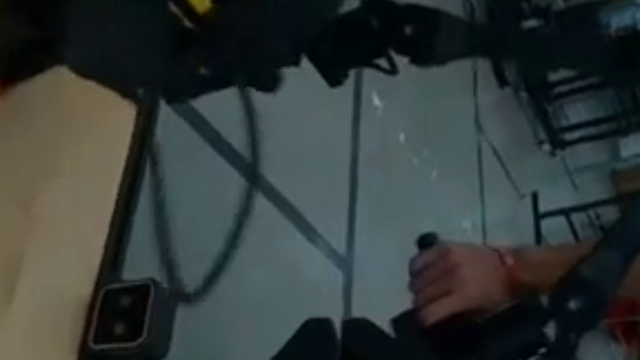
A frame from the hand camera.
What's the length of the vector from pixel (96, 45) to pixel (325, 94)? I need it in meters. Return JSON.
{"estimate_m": 2.6}
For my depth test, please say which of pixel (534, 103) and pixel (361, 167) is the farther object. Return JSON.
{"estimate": "pixel (534, 103)"}
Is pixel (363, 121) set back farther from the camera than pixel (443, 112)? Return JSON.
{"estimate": false}
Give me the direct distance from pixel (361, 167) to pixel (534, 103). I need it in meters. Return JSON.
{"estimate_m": 3.2}
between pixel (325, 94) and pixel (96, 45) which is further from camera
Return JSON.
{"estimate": "pixel (325, 94)"}
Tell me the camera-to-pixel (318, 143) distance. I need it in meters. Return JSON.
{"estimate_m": 2.8}
